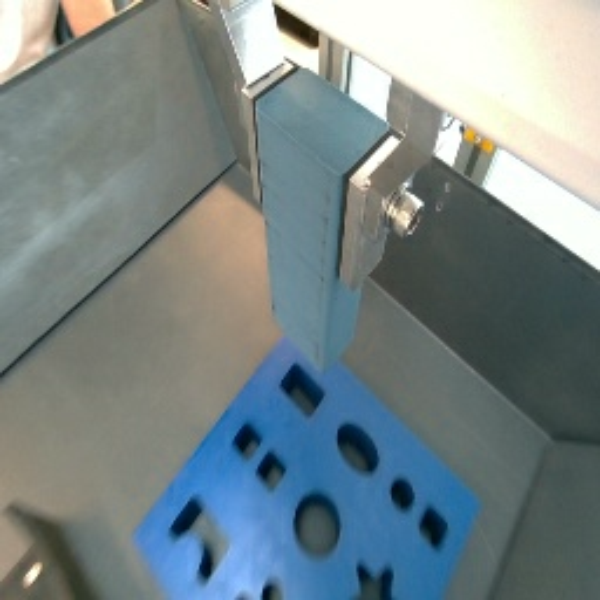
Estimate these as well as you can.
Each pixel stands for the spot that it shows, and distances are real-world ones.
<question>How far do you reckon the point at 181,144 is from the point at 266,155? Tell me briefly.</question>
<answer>Looks like 47.7 cm.</answer>
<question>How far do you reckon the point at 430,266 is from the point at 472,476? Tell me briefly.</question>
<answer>Looks like 18.1 cm.</answer>
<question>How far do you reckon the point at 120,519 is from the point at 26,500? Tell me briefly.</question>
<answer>Looks like 10.5 cm.</answer>
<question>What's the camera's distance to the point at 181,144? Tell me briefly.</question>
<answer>About 55.3 cm from the camera.</answer>
